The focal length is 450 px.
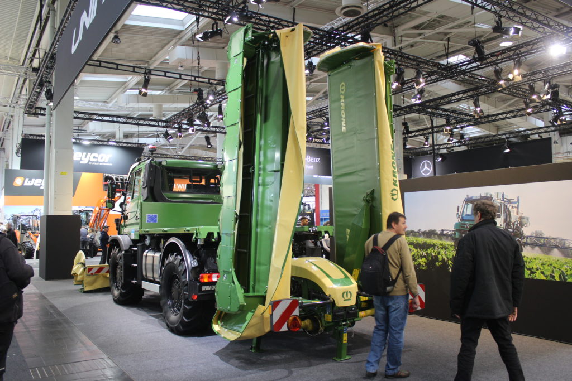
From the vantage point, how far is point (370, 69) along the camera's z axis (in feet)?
17.4

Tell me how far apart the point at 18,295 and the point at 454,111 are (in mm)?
18975

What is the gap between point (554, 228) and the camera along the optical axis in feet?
18.5

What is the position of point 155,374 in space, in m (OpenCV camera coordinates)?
(-1.24, 1.74, 4.29)

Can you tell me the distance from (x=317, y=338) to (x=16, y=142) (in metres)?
22.7

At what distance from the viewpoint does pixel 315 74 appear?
56.2ft

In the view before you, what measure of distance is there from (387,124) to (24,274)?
390 centimetres

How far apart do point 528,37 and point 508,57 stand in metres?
2.29

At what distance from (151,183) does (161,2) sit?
480 cm

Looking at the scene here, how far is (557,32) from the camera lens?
457 inches

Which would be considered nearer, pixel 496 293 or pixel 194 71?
pixel 496 293

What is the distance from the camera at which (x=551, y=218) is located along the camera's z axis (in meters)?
5.72

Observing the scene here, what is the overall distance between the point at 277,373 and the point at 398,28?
12.2 m

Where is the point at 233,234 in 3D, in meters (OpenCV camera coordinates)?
(-0.52, 0.43, 4.48)

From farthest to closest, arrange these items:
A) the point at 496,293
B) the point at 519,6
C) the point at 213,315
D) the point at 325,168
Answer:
the point at 325,168 > the point at 519,6 > the point at 213,315 > the point at 496,293

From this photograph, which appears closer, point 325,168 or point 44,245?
point 44,245

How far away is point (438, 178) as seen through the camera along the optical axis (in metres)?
7.00

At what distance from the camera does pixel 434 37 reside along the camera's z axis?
49.6 ft

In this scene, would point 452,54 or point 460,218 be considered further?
point 452,54

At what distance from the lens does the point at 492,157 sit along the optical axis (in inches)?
880

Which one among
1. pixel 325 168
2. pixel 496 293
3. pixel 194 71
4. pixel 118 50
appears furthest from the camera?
pixel 325 168

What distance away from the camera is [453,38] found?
598 inches

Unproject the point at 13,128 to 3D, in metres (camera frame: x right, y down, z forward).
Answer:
(-13.83, -3.18, 23.05)
